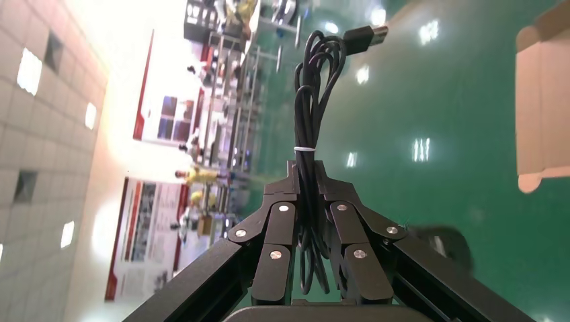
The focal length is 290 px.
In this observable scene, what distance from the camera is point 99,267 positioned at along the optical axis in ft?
15.048

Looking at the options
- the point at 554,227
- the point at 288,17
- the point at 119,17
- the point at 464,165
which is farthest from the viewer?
the point at 119,17

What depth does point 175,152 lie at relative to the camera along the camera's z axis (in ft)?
14.752

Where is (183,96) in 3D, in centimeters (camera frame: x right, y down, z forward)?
(-152.8, -102.8, 437.9)

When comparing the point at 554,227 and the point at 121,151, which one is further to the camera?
the point at 121,151

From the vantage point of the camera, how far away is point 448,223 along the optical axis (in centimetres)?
60.3

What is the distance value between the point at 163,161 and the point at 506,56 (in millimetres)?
4582

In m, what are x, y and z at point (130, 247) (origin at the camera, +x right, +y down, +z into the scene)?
(-2.404, 1.295, 4.508)

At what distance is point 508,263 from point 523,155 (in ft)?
0.586

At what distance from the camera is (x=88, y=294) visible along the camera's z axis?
461.7 cm

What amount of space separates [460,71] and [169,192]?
4510 mm

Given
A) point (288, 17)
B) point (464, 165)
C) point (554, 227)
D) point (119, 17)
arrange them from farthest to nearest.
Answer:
point (119, 17) > point (288, 17) > point (464, 165) > point (554, 227)

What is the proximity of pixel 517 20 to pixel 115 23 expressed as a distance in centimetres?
486.4

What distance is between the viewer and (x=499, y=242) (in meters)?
0.492

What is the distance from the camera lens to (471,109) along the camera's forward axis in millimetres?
577

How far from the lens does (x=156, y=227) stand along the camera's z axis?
4545 millimetres

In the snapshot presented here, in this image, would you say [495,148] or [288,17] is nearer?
[495,148]

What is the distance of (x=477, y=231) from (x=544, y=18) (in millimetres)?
367

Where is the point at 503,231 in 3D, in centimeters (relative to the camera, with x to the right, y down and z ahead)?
(36.7, 11.4, 48.8)

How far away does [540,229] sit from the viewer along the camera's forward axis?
43.5cm

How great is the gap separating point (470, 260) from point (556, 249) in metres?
0.146

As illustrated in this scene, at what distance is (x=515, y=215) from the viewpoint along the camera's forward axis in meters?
0.471

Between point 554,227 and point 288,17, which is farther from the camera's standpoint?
point 288,17
